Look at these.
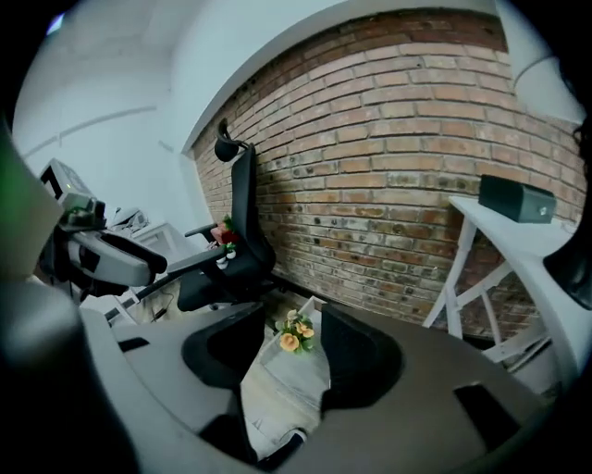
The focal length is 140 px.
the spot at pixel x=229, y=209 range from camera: 1.205 m
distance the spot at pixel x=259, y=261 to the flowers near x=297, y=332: 0.450 m
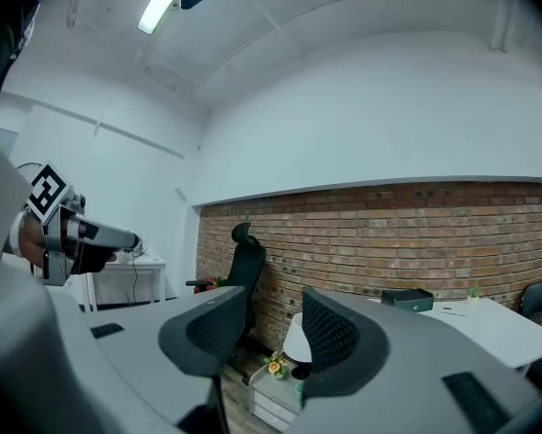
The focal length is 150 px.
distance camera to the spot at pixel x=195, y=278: 1.903 m
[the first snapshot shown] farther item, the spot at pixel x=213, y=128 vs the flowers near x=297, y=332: the spot at pixel x=213, y=128
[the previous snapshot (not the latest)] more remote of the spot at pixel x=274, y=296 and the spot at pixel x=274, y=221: the spot at pixel x=274, y=296
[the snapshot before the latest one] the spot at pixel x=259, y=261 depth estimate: 0.719 m
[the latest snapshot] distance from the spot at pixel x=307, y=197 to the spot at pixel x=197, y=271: 1.762 m
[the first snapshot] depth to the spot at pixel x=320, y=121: 0.462 m
